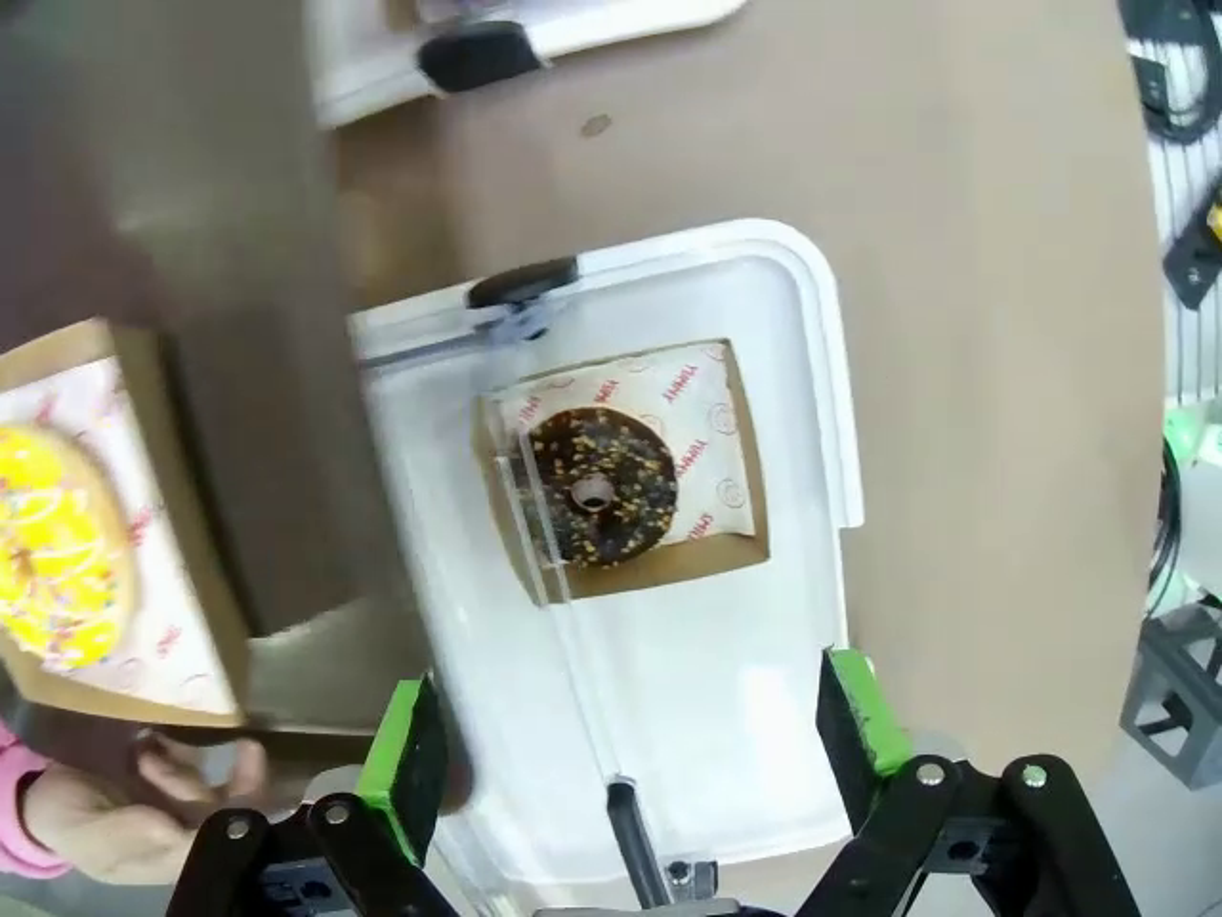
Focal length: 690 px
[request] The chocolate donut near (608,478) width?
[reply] Measured across, the chocolate donut near (608,478) comes to 7.0 cm.
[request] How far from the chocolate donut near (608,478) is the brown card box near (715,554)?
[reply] The distance separating the brown card box near (715,554) and the chocolate donut near (608,478) is roughly 7.9 cm.
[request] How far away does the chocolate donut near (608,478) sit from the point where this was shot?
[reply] The distance between the camera and the chocolate donut near (608,478) comes out to 36.8 cm.
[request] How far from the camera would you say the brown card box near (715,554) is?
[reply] In camera coordinates, the brown card box near (715,554) has a depth of 39.2 cm.
